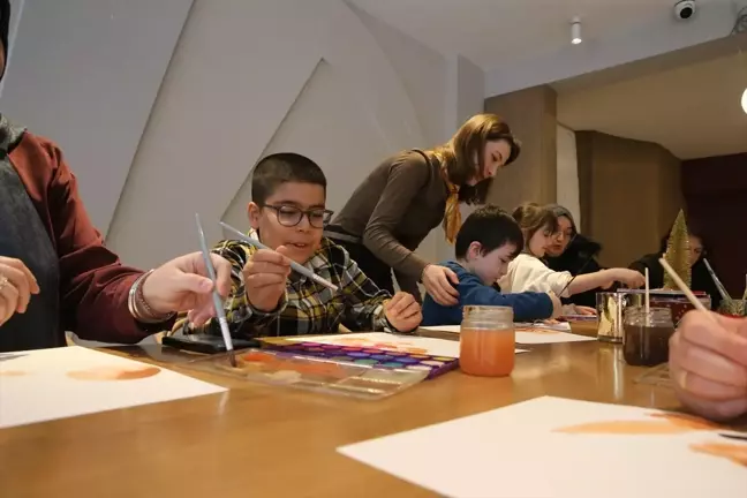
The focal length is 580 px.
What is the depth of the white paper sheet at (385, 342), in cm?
95.3
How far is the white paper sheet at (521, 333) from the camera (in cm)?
122.2
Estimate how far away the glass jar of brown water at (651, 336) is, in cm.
81.2
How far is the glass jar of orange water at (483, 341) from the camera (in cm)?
68.7
